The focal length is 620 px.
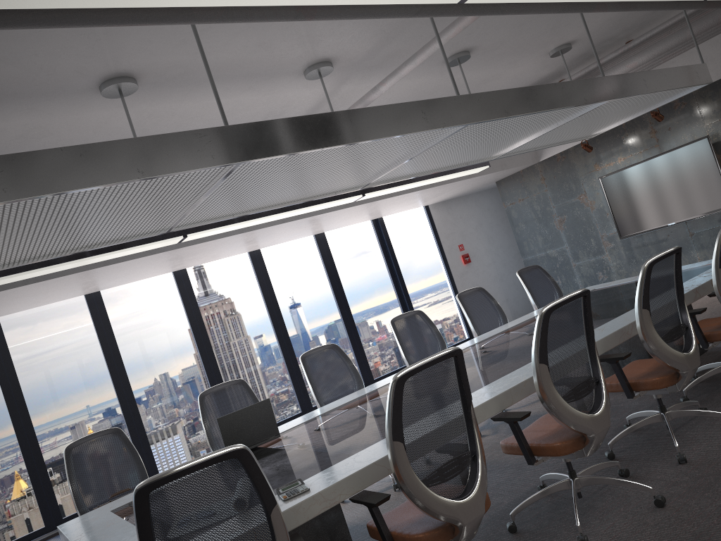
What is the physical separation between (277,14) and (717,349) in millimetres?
4860

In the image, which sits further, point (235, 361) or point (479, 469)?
point (235, 361)

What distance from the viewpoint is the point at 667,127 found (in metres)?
8.19

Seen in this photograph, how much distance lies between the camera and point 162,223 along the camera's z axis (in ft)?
13.0

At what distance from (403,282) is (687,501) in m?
7.39

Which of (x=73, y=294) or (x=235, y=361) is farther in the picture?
(x=235, y=361)

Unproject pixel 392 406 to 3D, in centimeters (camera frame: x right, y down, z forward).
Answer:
(13, 55, 252)

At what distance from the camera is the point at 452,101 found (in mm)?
3930

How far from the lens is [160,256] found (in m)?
6.66

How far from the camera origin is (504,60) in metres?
6.70

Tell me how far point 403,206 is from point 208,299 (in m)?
3.25

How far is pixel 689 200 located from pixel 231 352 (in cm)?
641

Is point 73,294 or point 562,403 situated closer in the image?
point 562,403

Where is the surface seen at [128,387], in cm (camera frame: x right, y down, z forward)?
(-291, 146, 783)

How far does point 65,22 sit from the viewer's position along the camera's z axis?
7.59ft

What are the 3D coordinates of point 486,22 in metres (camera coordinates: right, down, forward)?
(1.09, -2.14, 5.39)

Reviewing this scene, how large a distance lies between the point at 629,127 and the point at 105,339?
24.6ft

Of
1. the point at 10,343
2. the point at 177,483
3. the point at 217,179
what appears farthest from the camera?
the point at 10,343

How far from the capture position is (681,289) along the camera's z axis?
3.83m

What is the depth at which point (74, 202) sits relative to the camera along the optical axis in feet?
9.40

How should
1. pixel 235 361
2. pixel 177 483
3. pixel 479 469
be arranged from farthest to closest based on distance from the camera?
1. pixel 235 361
2. pixel 479 469
3. pixel 177 483

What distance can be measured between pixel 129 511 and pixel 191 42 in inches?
113

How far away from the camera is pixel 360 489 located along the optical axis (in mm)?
2780
